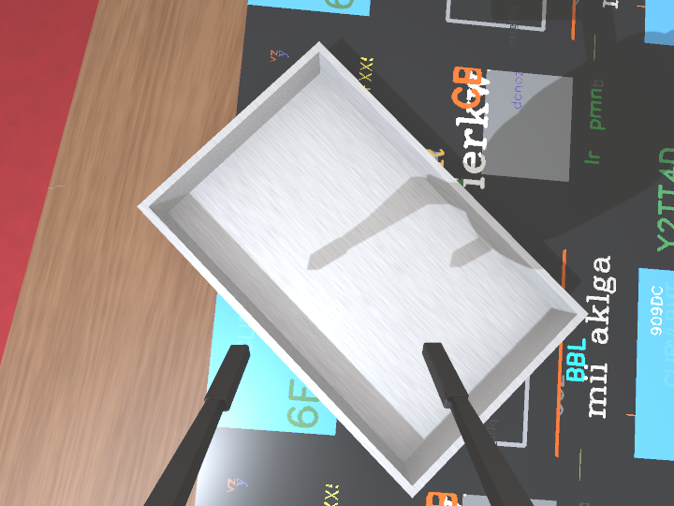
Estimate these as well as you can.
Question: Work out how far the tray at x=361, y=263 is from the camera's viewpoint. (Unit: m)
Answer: 0.173 m

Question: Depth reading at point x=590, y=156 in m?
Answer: 0.183 m

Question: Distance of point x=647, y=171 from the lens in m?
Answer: 0.183 m

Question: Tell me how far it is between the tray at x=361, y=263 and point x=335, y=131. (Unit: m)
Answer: 0.095 m

